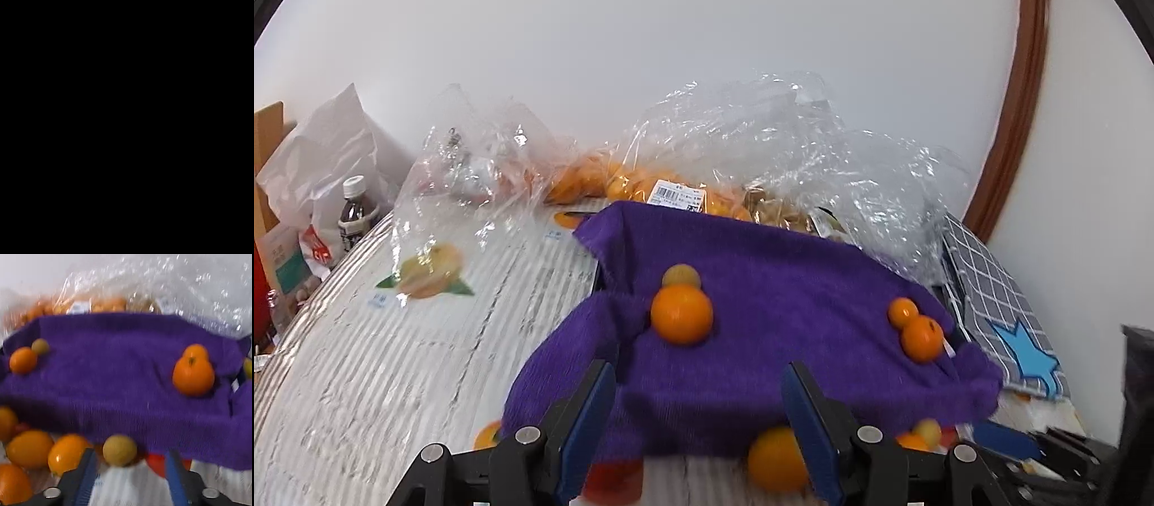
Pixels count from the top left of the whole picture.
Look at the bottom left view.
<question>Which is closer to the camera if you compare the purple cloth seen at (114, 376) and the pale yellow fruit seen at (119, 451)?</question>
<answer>Between the purple cloth seen at (114, 376) and the pale yellow fruit seen at (119, 451), the one closer to the camera is the pale yellow fruit.</answer>
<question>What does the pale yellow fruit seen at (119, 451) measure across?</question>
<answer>The physical width of the pale yellow fruit seen at (119, 451) comes out to 2.6 cm.</answer>
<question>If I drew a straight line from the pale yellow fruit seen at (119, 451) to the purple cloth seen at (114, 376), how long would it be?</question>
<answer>The purple cloth seen at (114, 376) lies at a distance from the pale yellow fruit seen at (119, 451) of about 10.9 cm.</answer>
